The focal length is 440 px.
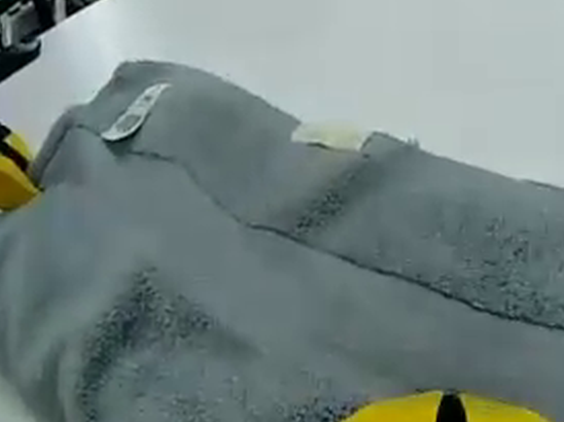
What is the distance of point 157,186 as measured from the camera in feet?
0.62

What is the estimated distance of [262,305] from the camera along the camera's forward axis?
13.8 centimetres

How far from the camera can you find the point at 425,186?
14.9cm

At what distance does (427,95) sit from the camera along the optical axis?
0.24m

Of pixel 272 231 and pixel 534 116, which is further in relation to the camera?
pixel 534 116

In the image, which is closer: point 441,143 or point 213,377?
point 213,377

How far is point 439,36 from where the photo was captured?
0.29 metres

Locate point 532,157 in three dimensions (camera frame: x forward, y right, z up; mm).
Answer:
(180, 118, 26)

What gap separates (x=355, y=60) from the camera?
0.29 m

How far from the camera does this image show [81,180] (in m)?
0.21

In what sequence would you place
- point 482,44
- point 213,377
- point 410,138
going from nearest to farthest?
point 213,377, point 410,138, point 482,44

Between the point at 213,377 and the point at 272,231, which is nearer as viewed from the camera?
the point at 213,377

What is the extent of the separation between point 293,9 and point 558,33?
0.815 feet

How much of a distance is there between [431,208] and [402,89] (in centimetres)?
12.9

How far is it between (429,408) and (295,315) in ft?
0.18

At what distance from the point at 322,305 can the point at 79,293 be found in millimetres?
97

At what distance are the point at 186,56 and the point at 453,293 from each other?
318 millimetres

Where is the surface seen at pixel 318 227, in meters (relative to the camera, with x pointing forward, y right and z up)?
(0.153, 0.013, -0.006)

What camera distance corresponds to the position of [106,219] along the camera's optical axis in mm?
181

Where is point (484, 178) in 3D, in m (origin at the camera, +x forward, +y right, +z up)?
(0.146, 0.074, 0.012)

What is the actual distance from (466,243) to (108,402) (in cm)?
13.1

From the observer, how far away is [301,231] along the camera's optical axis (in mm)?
154

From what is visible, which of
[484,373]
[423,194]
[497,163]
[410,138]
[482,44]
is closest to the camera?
[484,373]
